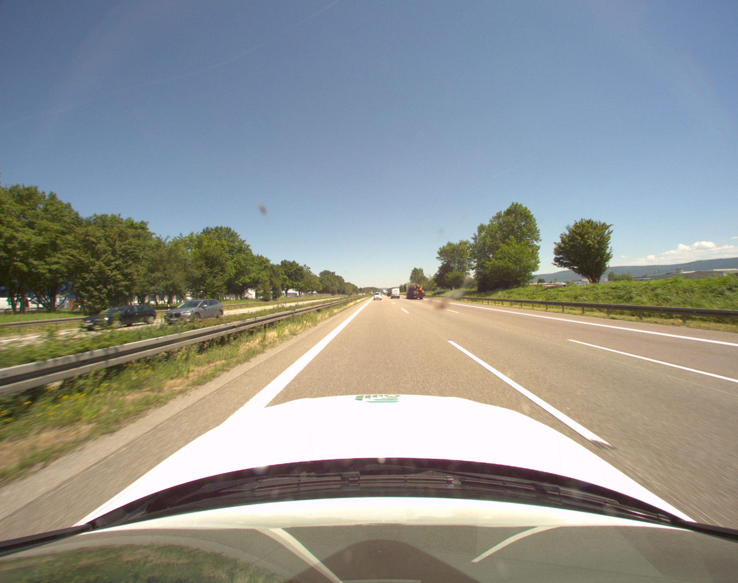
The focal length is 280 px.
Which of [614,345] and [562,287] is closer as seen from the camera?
[614,345]

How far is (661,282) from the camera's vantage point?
17.9m

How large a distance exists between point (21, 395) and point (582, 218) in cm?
3866

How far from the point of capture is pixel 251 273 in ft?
247

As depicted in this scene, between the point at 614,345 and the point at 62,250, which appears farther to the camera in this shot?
the point at 62,250

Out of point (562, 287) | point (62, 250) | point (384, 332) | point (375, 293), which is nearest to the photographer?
point (384, 332)

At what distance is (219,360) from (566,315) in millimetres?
18625

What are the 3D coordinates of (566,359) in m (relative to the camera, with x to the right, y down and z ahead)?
(4.26, 1.52, 6.12)

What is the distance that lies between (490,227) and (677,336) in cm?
4434

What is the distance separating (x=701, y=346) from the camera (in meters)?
7.36

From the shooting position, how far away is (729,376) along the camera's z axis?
15.7 feet

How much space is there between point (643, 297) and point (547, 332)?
1236 centimetres

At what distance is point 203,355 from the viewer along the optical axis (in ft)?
21.4

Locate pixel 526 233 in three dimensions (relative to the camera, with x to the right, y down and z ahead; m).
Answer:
(24.08, -8.82, 43.78)

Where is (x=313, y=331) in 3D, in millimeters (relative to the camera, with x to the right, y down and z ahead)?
(-2502, 1707, 11370)

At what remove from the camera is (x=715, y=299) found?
13.6 m

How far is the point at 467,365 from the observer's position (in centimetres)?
569

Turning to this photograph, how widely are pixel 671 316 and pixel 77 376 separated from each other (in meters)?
22.2

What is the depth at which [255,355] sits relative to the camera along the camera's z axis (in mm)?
6954

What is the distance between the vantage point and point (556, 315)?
17078 mm

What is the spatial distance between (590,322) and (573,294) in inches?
492

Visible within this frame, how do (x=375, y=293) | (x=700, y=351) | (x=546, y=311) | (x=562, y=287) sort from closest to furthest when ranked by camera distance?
(x=700, y=351) → (x=546, y=311) → (x=562, y=287) → (x=375, y=293)

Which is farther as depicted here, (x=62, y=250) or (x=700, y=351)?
(x=62, y=250)
